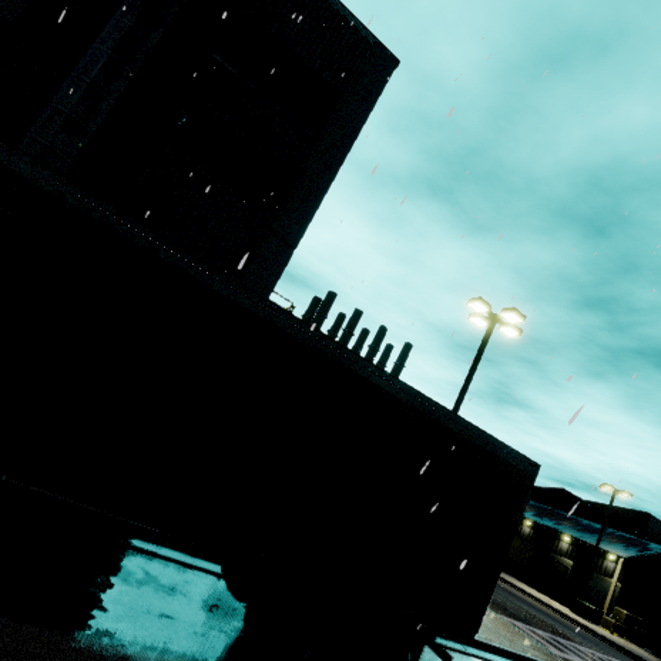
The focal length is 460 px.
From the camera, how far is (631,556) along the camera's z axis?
33.4 m

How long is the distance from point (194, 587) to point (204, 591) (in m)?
0.17

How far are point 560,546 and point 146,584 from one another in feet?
162

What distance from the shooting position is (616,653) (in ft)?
72.3

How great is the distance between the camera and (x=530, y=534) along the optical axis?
47.3m

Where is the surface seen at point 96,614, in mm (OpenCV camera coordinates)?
(-2608, 3198, 5047)

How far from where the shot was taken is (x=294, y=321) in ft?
18.9

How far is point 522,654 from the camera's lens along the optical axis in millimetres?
10875

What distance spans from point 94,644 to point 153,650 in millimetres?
630

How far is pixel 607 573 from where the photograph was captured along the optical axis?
3868 cm

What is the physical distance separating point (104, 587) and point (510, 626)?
14.1 meters

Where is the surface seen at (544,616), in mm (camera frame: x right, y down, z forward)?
(12099, 16088, 23559)

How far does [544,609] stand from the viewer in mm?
27196

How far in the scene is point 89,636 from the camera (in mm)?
4608

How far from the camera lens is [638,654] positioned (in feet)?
78.2

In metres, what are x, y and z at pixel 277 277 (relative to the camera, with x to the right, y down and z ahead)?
(-1.50, -1.50, 13.65)
